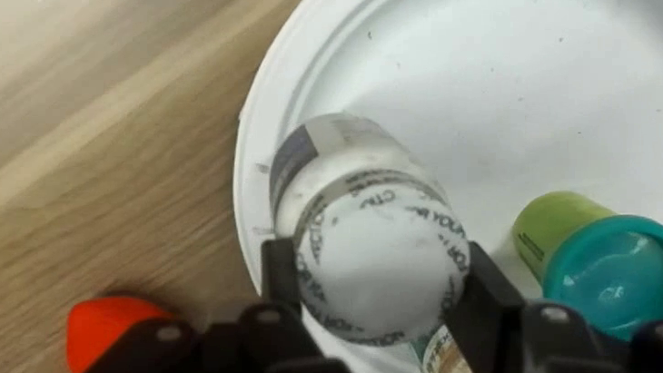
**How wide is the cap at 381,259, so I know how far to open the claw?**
3.9 cm

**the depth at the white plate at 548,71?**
26.5 cm

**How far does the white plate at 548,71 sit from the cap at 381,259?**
15.8 cm

